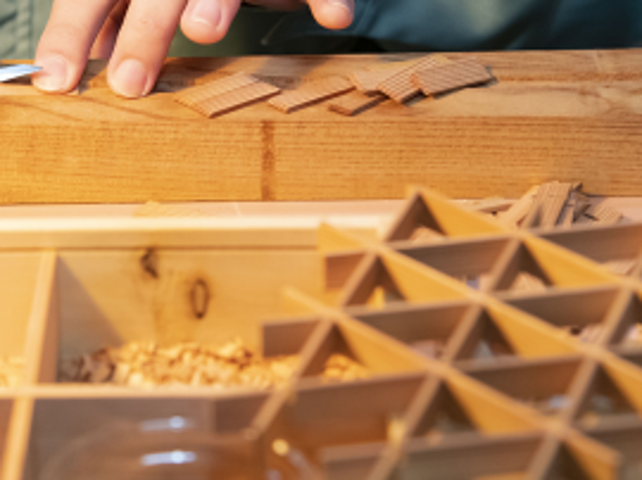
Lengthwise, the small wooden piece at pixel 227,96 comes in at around 0.046 m.
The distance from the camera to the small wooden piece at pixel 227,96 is 0.579 m.
